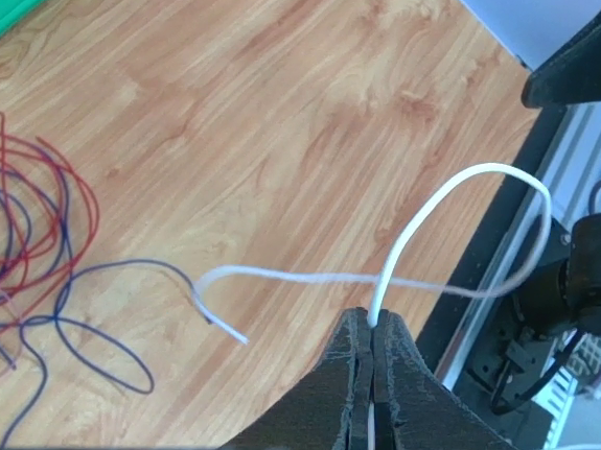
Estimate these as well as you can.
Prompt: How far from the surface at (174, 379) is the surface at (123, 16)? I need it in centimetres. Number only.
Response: 27.3

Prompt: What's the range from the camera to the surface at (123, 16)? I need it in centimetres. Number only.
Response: 53.0

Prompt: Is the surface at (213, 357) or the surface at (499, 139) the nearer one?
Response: surface at (213, 357)

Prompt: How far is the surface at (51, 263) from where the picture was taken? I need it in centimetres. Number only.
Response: 44.9

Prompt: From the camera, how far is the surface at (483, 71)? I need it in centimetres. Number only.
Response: 69.5

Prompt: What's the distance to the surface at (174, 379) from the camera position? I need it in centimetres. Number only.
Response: 45.9

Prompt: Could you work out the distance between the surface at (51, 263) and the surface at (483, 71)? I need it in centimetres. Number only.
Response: 46.4

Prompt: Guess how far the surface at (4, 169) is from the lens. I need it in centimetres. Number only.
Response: 45.2

